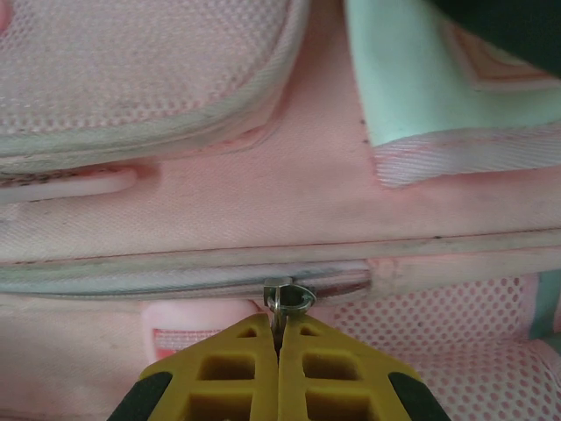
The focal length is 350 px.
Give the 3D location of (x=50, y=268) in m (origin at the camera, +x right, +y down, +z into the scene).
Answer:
(-0.064, 0.017, 0.096)

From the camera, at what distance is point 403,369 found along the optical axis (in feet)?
0.212

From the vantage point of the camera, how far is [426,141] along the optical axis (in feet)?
0.274

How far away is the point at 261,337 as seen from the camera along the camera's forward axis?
7.9 centimetres

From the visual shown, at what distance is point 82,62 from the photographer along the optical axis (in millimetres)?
77

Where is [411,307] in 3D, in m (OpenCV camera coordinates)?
(0.039, 0.029, 0.101)

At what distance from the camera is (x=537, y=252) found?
9.7 centimetres

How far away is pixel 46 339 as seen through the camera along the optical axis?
0.105m

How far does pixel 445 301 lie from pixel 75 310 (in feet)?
0.361

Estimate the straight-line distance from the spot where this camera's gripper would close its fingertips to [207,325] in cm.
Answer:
2.3

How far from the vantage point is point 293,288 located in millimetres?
93

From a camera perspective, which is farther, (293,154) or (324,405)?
(293,154)

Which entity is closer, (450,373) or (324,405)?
(324,405)

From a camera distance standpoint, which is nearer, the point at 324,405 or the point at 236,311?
the point at 324,405

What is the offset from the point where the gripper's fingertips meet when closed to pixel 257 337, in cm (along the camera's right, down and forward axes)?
(-0.6, -0.4, -1.5)

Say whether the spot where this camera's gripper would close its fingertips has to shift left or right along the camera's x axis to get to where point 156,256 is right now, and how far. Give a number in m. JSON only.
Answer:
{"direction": "left", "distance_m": 0.035}

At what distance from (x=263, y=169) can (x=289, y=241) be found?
0.069ft

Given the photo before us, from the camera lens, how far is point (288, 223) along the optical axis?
0.094m

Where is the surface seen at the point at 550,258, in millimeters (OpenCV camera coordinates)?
(78, 14, 98)

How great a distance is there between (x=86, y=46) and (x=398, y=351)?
0.115 m

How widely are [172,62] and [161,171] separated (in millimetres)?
31

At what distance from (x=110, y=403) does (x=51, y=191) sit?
0.073 metres

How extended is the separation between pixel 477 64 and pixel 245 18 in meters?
0.057

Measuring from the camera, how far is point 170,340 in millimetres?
102
